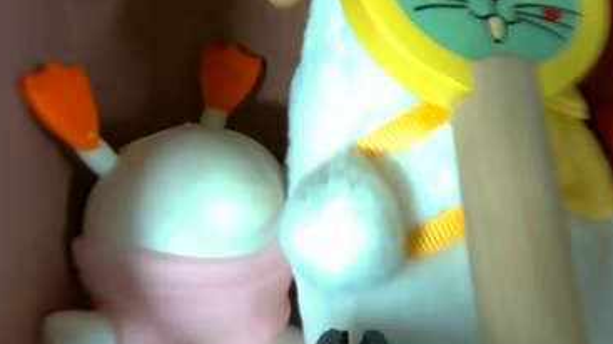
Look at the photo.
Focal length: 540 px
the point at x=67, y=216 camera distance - 13 cm
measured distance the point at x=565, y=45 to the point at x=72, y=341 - 11 cm
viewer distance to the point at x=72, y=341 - 11 cm
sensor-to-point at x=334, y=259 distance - 9 cm
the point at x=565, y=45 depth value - 9 cm
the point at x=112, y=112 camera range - 16 cm
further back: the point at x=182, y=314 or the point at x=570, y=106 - the point at x=182, y=314
